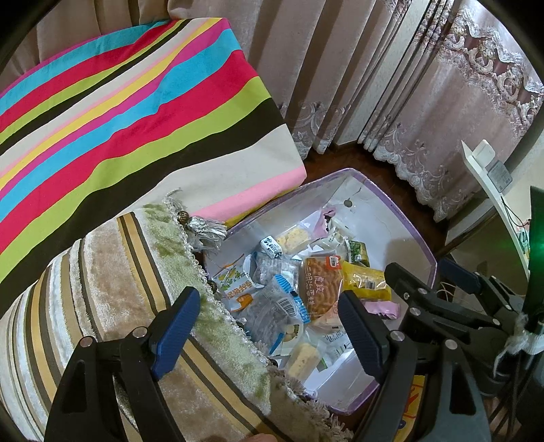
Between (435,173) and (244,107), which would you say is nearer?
(244,107)

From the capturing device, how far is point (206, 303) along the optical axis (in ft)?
0.434

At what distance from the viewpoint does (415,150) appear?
1.153 meters

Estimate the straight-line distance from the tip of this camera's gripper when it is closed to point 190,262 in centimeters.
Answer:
6.3

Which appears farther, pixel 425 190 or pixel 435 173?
pixel 425 190

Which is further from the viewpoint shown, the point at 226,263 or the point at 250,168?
the point at 226,263

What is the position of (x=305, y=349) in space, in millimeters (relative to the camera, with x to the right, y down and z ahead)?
(59, 182, 291)

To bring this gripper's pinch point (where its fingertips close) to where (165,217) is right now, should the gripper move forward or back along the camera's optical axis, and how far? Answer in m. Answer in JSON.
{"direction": "forward", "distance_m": 0.034}

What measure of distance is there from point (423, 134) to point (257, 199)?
58.48 inches

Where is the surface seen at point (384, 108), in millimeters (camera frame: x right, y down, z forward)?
(828, -892, 1124)

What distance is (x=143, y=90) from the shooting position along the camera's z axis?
257 mm

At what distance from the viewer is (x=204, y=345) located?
0.108 metres

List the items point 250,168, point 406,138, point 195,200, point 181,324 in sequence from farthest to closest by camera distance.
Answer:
point 406,138, point 250,168, point 195,200, point 181,324

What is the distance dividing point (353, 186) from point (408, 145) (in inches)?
50.13

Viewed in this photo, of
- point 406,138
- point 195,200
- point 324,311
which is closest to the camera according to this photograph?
point 195,200

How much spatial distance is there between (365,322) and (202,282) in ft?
0.367

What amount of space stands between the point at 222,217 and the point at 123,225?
116mm

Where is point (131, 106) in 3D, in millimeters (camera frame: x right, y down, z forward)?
(-231, -215, 247)

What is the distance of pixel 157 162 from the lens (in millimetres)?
209

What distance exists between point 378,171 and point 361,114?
1.585ft

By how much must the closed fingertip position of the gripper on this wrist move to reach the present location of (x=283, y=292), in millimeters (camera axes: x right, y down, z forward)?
(21, 47, 151)

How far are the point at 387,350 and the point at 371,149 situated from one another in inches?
67.43

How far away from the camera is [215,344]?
11.3 centimetres

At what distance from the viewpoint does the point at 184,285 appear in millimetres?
126

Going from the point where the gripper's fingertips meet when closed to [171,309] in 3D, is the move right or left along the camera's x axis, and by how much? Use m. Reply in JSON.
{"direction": "left", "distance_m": 0.045}

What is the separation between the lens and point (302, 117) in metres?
0.861

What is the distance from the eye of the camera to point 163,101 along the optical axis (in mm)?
250
